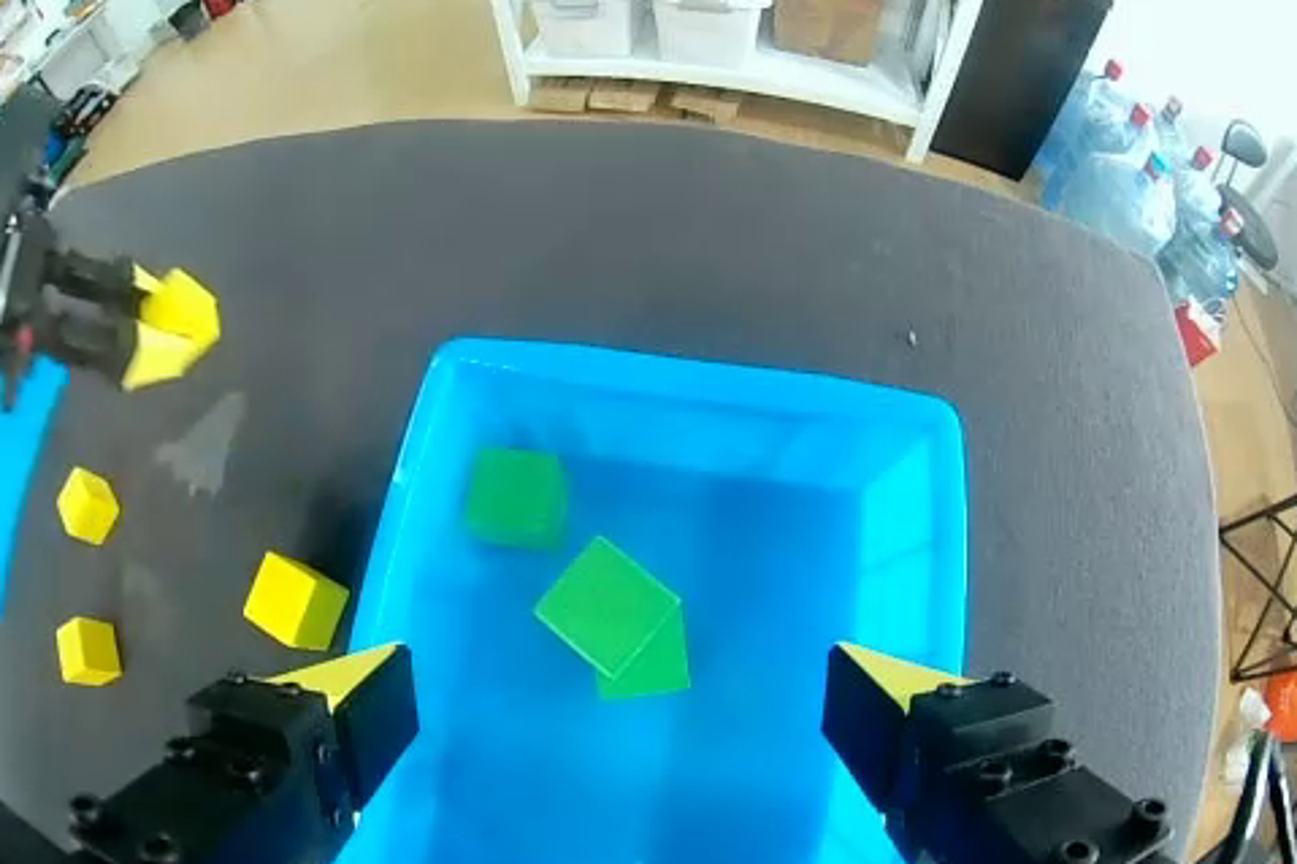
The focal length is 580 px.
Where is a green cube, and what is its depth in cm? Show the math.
Location: (518, 497)
Opposite edges: (512, 547), (521, 449)
Size in the image = sqrt((521 - 512)^2 + (547 - 449)^2) = 98 px
Physical size ≈ 3.7 cm
Depth = focal length * physical size / size in the image = 580 * 3.7 / 98 = 21.9 cm
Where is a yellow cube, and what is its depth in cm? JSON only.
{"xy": [293, 605], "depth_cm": 18.8}
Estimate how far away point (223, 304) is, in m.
0.29
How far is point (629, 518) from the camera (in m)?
0.22
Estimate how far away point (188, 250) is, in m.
0.31
